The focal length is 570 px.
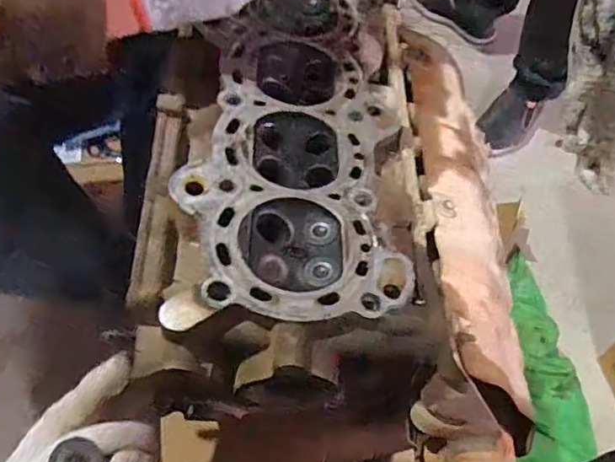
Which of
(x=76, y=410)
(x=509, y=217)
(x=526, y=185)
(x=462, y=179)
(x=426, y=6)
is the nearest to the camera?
(x=76, y=410)

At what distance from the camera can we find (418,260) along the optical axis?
1.229 feet

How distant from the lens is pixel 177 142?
0.422 meters

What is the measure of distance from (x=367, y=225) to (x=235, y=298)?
0.104 meters

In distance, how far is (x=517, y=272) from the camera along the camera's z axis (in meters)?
1.097

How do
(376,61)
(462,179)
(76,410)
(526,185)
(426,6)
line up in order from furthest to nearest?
(426,6), (526,185), (376,61), (462,179), (76,410)

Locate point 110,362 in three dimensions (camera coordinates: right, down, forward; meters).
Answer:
(-0.113, 0.077, 0.328)

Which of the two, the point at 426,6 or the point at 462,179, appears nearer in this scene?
the point at 462,179

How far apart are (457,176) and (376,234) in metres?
0.096

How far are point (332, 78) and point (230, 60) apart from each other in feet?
0.258

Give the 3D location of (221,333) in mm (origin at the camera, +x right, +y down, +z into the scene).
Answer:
(-51, 62, 338)

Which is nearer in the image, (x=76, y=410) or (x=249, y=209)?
(x=76, y=410)

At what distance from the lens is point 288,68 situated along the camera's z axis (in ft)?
1.540

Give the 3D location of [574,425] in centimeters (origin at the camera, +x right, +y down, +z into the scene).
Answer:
(45.1, 32.7, 89.7)

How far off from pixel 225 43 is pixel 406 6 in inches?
51.75

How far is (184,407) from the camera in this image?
0.381 metres

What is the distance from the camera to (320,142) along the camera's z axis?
0.426 meters

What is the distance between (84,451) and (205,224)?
0.483 feet

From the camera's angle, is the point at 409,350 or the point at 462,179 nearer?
the point at 409,350

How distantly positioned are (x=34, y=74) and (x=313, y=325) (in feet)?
0.800

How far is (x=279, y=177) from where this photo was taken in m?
0.401

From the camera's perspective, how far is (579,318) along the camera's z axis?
107.9cm

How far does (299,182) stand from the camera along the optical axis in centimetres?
40.1
